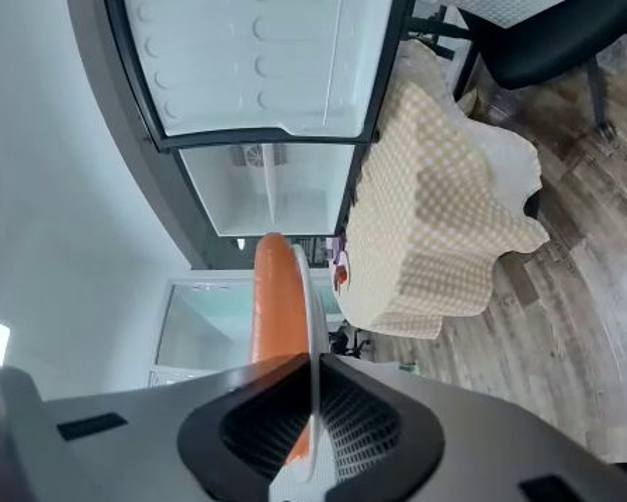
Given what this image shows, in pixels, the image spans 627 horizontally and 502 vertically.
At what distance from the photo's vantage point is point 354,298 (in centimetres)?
62.8

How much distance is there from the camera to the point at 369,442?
0.215 feet

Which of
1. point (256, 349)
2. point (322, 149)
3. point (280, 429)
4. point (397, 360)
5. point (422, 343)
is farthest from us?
point (397, 360)

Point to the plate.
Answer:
[312, 321]

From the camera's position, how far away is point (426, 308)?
39.9 centimetres

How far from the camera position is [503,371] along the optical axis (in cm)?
66.9

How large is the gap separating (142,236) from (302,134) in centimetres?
217.9

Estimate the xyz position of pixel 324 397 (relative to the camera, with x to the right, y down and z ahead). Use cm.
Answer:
(0.5, 7.7, 9.8)

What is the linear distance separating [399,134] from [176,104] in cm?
38.4

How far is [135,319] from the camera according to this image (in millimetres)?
1847

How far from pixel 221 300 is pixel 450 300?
2.438 metres

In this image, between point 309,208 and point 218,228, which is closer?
point 218,228

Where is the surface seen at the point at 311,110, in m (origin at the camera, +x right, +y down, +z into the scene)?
(-0.005, -0.238, 0.323)

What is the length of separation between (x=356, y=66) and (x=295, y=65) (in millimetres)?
91

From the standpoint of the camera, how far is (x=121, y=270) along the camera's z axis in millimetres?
2109

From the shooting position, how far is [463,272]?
1.229 feet

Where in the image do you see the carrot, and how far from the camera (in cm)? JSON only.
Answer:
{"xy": [277, 300], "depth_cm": 12.1}

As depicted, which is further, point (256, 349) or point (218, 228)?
point (218, 228)

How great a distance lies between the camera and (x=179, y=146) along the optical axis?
0.358 meters
